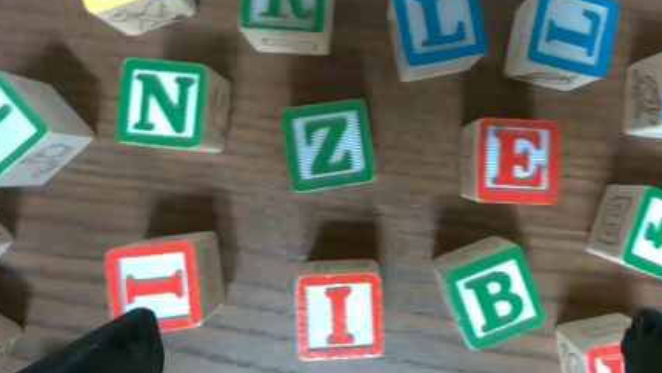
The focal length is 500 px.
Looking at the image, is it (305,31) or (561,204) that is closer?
(305,31)

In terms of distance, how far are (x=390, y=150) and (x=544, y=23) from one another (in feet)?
0.251

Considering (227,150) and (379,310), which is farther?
(227,150)

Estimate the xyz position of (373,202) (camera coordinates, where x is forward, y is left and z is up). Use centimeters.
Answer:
(20.7, -1.8, -0.6)

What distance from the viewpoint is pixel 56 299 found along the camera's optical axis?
0.216 metres

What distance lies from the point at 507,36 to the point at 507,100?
0.090 feet

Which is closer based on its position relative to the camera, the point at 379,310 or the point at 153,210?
the point at 379,310

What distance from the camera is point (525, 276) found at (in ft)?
0.570

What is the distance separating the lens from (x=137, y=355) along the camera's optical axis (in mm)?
96

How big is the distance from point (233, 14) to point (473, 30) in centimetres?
9.9

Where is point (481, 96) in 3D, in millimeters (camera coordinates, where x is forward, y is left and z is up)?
(202, -63, 38)

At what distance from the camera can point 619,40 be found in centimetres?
19.8

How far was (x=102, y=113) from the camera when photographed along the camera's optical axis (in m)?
0.213

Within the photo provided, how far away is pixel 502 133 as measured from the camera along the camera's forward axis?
0.569 feet

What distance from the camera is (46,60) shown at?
0.214 m

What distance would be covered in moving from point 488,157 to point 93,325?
17.0 centimetres

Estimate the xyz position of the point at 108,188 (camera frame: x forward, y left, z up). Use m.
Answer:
(0.213, 0.089, -0.001)

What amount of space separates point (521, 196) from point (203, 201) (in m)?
0.125

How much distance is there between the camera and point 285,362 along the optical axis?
21.1 cm

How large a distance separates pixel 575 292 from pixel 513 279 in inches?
1.89

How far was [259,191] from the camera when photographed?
0.687ft
